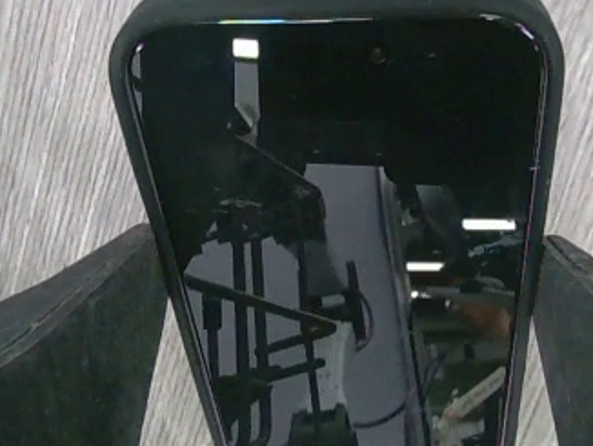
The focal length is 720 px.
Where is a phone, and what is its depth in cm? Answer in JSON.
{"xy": [341, 137], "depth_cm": 12.3}
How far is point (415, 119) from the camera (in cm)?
12.1
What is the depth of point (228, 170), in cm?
12.8
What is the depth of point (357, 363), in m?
0.15
